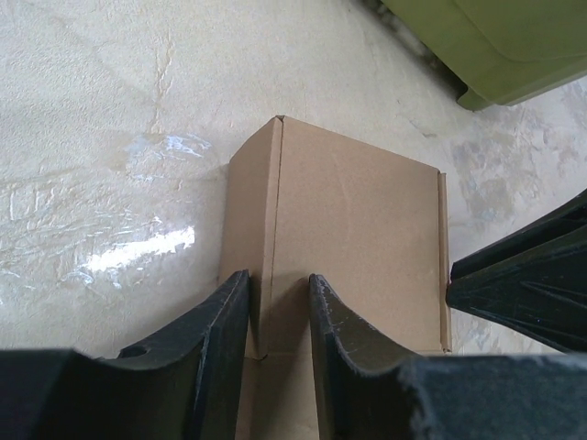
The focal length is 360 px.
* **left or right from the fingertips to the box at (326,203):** Right.
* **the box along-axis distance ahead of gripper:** 33 millimeters.
